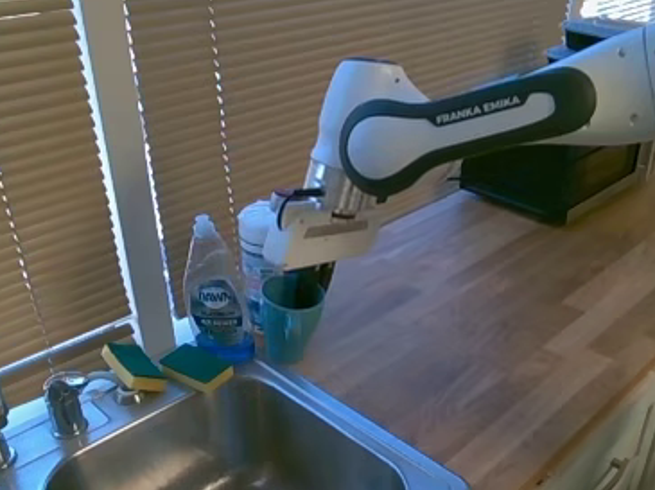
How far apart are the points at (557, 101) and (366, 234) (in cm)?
35.7
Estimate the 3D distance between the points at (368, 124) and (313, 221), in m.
0.165
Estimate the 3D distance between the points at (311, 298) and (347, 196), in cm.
15.3
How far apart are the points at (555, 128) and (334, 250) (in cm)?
33.7
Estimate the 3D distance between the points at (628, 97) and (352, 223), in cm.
37.6
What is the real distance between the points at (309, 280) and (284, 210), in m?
0.128
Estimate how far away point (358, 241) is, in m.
0.965
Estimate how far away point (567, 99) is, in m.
0.673
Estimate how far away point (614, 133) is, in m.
0.703
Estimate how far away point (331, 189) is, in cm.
86.5
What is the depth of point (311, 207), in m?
0.860
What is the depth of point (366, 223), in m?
0.970
